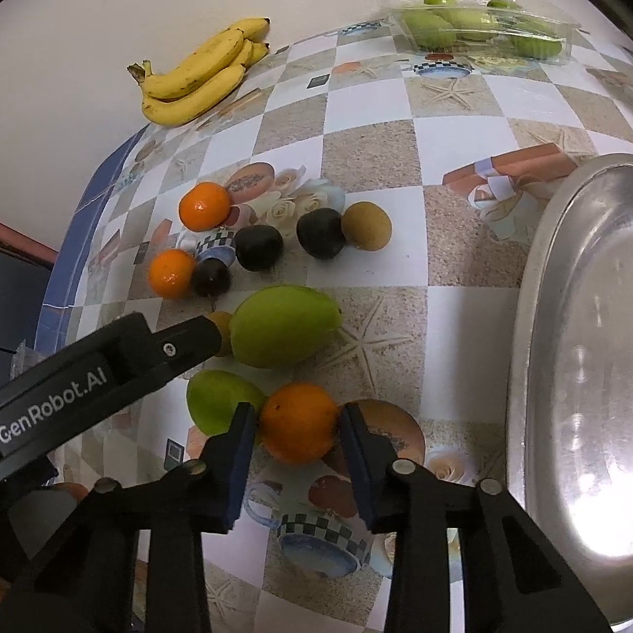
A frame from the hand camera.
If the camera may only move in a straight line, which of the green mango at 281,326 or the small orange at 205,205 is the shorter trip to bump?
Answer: The green mango
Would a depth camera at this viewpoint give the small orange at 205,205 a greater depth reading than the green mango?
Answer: Yes
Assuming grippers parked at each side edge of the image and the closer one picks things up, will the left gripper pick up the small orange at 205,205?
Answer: Yes
